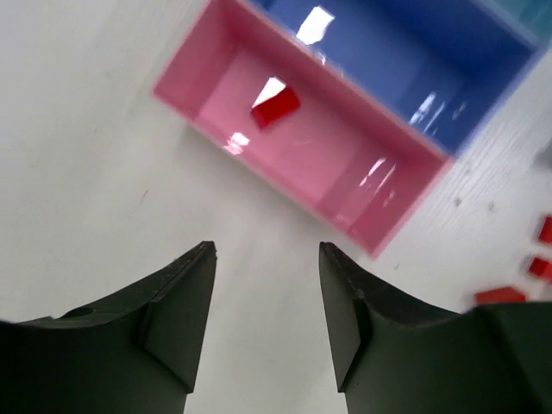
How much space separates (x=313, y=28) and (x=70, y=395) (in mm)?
262

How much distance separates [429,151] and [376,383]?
0.16 m

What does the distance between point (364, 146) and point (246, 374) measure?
8.71 inches

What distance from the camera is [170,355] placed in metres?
0.09

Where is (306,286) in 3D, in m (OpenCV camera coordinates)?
(0.024, 0.063, 0.284)

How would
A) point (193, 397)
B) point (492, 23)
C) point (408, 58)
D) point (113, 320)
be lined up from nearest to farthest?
1. point (113, 320)
2. point (492, 23)
3. point (408, 58)
4. point (193, 397)

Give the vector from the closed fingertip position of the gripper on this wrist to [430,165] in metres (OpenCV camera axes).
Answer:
(0.099, -0.045, 0.056)

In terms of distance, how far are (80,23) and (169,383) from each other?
284 millimetres

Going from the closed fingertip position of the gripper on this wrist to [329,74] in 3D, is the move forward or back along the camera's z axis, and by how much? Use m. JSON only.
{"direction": "forward", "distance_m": 0.043}

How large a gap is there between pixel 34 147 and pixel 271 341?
10.12 inches

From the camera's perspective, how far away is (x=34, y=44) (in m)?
0.26

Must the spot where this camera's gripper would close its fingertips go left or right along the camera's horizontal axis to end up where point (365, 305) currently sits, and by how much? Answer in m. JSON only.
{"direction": "right", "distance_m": 0.026}

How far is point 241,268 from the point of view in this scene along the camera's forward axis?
0.932 ft

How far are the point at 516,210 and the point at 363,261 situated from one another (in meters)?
0.13

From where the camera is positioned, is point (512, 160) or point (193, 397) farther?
point (193, 397)

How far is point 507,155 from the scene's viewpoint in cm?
25.8

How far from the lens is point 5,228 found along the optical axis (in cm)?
28.9

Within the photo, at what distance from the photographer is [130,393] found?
0.07 m

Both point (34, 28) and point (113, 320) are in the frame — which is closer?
point (113, 320)

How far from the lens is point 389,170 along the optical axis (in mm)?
261

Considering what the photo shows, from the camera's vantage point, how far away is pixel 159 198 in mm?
278

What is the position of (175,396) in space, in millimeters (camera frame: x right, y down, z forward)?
(-29, 53, 95)

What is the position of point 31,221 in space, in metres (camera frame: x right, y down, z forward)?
(-0.212, 0.008, 0.287)

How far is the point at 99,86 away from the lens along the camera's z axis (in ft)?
0.87

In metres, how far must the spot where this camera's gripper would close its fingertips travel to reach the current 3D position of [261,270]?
0.14

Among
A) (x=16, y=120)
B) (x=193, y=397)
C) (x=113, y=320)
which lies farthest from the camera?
(x=193, y=397)

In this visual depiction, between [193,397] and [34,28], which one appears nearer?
[34,28]
